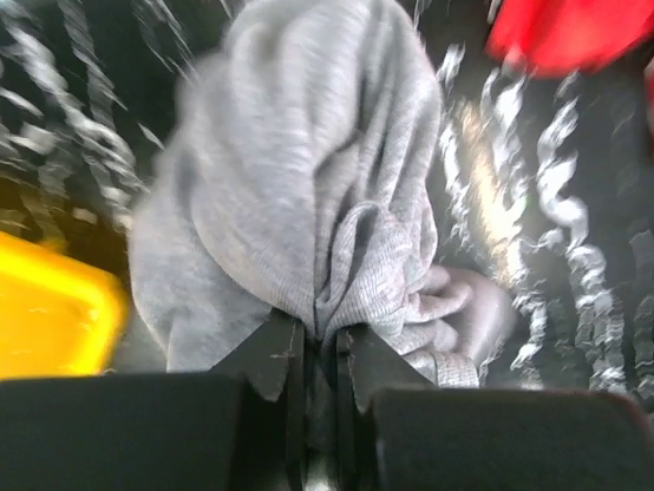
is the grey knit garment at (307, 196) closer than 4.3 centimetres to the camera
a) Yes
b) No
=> b
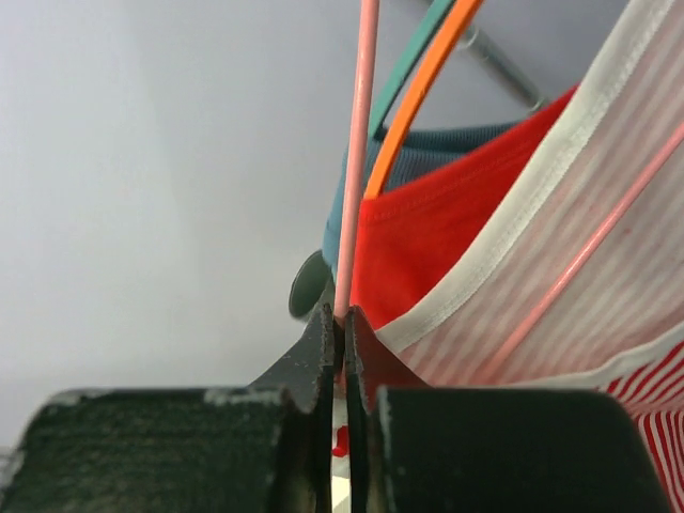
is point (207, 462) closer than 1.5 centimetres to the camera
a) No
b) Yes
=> a
